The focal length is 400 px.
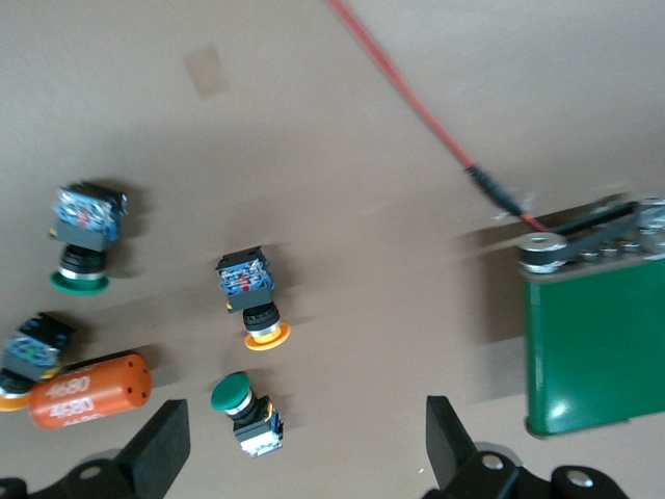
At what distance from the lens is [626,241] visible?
0.28 m

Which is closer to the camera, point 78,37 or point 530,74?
point 78,37

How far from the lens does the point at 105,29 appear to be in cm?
25.9

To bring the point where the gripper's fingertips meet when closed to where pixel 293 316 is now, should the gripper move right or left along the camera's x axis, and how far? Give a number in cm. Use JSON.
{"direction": "left", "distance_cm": 2.7}

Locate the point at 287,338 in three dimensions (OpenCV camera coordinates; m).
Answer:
(-0.044, 0.076, 0.363)

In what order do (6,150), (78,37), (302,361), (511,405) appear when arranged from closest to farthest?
1. (78,37)
2. (6,150)
3. (302,361)
4. (511,405)

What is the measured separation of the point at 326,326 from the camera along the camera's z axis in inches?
14.22

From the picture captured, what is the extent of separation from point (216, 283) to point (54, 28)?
204mm

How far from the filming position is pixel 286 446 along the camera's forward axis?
0.42 metres

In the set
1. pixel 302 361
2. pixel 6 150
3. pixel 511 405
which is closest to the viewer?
pixel 6 150

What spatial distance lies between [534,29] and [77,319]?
1.388ft

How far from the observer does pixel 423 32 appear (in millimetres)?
271

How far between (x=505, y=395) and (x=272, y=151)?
12.96 inches

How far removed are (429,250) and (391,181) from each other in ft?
0.22

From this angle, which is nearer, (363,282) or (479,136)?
(479,136)

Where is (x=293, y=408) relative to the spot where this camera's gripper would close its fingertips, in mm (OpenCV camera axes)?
(-31, 90, 232)

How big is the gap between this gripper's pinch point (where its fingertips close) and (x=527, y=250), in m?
0.19

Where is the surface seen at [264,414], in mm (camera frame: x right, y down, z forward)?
(-65, 146, 367)

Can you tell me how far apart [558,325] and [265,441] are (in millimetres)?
269

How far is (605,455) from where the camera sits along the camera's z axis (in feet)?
1.49

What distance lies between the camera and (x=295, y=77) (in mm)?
277

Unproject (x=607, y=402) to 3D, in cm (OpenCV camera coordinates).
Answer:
(22.0, 12.1, 32.4)

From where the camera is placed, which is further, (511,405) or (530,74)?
(511,405)

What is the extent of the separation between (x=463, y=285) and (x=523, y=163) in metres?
0.11

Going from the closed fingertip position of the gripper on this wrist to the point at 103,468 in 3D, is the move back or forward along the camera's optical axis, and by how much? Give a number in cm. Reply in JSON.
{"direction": "back", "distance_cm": 6.1}

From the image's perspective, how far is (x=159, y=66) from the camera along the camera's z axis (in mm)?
269

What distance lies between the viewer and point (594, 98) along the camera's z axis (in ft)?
0.97
